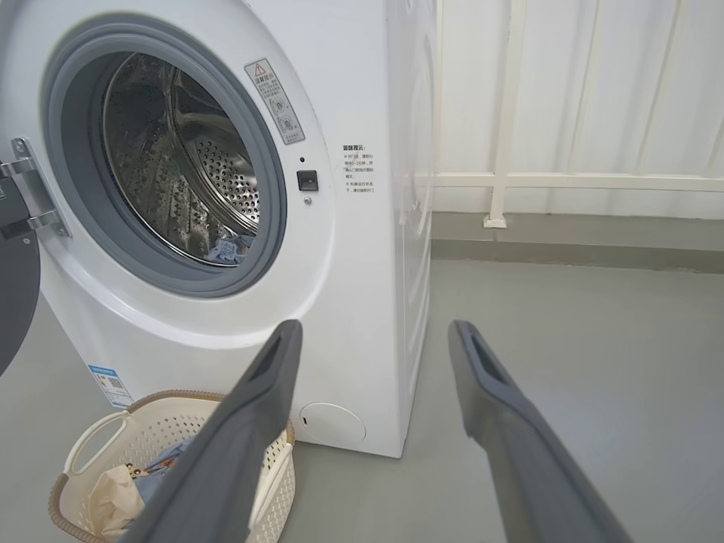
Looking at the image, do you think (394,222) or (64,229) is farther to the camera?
(64,229)

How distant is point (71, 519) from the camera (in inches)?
16.70

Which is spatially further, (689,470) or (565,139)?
(565,139)

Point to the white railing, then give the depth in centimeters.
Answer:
(635, 183), 99.5 centimeters

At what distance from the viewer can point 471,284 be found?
0.998 metres

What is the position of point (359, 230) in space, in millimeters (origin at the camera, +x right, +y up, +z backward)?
(-2, 41, -374)

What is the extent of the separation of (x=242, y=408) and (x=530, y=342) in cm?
82.2

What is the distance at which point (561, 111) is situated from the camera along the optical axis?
0.992 metres

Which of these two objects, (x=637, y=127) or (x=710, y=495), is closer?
(x=710, y=495)

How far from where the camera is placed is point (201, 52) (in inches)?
13.41

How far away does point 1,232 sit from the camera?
431mm

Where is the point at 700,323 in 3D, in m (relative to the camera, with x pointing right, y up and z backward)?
(0.748, -0.114, -0.794)

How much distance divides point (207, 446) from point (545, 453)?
57mm

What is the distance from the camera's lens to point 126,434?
0.529 meters

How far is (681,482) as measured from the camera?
0.499 metres

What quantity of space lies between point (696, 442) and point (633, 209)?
81.1 centimetres

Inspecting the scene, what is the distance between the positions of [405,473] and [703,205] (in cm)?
120.6

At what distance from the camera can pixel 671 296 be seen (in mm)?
896
